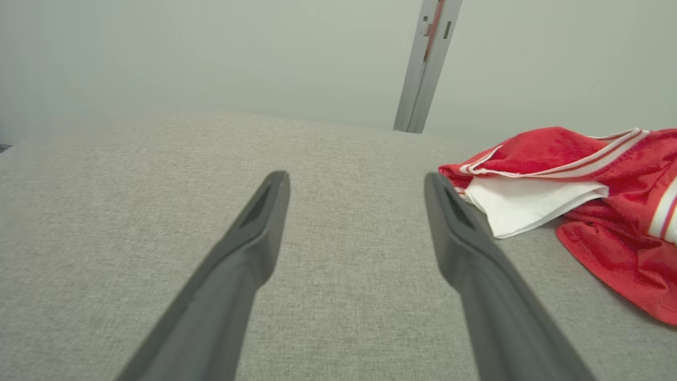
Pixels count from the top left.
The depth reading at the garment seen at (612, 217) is 29.1 cm.
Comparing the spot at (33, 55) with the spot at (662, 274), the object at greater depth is the spot at (33, 55).
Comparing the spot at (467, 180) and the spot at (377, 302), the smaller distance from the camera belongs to the spot at (377, 302).
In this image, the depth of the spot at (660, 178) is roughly 27.3 cm.
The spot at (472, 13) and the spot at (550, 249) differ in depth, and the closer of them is the spot at (550, 249).
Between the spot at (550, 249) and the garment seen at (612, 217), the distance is 6.0 cm.
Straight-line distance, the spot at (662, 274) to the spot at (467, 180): 17.1 cm.
